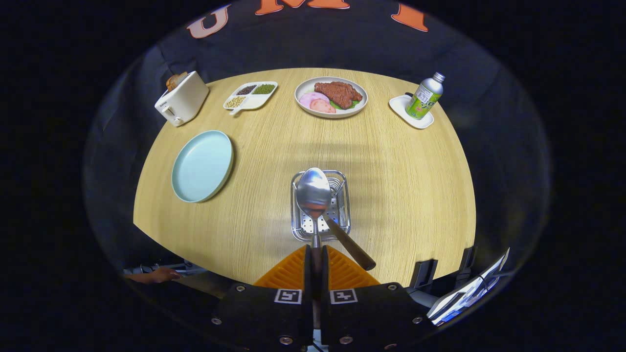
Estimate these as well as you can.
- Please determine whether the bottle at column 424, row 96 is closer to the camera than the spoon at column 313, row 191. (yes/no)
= No.
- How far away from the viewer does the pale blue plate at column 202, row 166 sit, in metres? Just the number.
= 0.326
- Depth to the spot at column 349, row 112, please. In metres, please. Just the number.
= 0.349
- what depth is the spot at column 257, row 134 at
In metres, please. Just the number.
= 0.359
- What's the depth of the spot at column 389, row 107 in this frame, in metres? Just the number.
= 0.389
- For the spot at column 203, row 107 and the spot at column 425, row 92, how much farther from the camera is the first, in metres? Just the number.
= 0.151
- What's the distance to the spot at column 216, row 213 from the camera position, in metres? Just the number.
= 0.297
